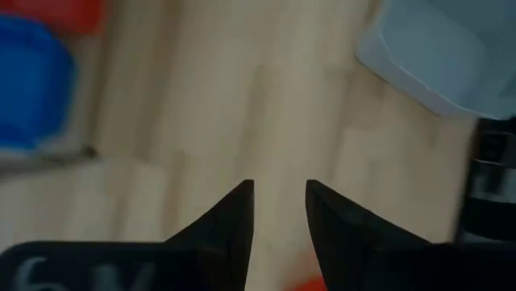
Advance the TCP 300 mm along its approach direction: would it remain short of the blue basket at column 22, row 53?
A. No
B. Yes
A.

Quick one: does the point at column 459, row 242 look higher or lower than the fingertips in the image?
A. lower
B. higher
A.

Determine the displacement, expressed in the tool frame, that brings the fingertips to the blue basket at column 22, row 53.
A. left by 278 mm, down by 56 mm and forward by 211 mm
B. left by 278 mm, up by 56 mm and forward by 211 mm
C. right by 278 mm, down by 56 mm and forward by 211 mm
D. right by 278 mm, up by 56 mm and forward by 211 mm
B.

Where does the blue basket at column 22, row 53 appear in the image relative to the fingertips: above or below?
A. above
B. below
A.

